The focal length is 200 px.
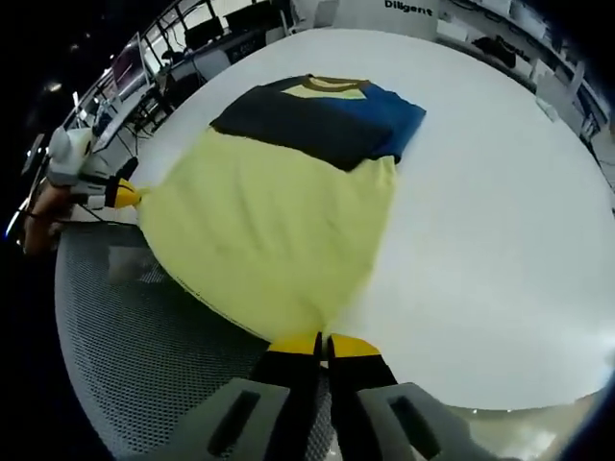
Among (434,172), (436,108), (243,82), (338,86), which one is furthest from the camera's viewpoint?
(243,82)

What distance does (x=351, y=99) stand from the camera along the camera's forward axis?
0.875 ft

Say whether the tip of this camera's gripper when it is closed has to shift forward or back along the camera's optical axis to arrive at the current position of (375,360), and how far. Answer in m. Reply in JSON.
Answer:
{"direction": "back", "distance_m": 0.050}

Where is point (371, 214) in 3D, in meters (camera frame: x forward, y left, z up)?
(0.195, -0.052, 0.026)

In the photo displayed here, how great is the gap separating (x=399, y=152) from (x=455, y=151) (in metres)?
0.095

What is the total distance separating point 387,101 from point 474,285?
29.1 cm

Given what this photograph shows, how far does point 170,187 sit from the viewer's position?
9.81 inches

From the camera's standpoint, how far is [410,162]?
0.214m

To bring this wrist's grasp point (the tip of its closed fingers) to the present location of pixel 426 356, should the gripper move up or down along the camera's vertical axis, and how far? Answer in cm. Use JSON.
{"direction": "down", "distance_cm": 4.8}

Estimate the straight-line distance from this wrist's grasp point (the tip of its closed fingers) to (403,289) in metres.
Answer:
0.076

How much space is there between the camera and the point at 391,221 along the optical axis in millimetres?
191

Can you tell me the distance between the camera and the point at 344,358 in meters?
0.082

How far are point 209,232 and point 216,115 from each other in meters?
0.299

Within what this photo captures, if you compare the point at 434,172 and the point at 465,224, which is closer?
the point at 465,224

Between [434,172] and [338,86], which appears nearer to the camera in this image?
[434,172]

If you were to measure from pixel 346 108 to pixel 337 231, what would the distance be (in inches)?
8.14

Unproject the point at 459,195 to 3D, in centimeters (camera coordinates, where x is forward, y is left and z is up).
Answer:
(19.0, -16.4, 5.3)

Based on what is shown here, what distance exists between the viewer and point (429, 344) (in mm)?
145

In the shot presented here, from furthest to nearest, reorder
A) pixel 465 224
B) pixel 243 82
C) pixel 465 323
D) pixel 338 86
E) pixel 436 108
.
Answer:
pixel 243 82 → pixel 338 86 → pixel 436 108 → pixel 465 224 → pixel 465 323

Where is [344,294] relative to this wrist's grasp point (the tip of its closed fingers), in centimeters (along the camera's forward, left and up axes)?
(4.3, -1.1, 0.9)

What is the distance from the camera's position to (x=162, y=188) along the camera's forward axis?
254mm

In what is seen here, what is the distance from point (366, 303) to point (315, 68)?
498 millimetres

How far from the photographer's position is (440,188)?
0.196 metres

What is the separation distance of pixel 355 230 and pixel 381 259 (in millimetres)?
37

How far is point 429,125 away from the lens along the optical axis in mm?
236

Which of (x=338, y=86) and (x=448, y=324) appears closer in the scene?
(x=448, y=324)

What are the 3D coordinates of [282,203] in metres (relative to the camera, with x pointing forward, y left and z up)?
(0.210, 0.038, 0.040)
